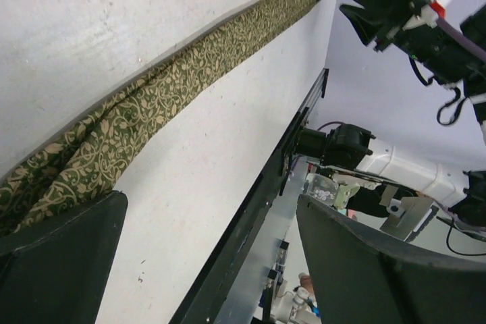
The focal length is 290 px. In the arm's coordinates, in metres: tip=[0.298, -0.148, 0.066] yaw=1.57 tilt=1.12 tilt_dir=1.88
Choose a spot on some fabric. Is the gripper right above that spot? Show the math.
Fabric: pixel (73, 170)
Where the gripper would land: (117, 165)
Offset right in the image ≈ -0.035 m
Offset up in the image ≈ 0.024 m
Image right, in the arm's axes = (cos(yaw), sin(yaw)) = (cos(1.57), sin(1.57)) = (0.001, 1.000)
Image up, in the arm's axes = (-sin(yaw), cos(yaw)) = (-1.000, 0.001)
Move = offset right * image right + offset up * image up = -0.035 * (0.001, 1.000) + 0.024 * (-1.000, 0.001) = (-0.024, -0.035) m
New position = tip + move = (0.298, -0.148) + (-0.024, -0.035) = (0.274, -0.183) m
Distance to move = sqrt((-0.024)^2 + (-0.035)^2) = 0.042 m
Lined up (within 0.02 m)? 0.042 >= 0.02, so no
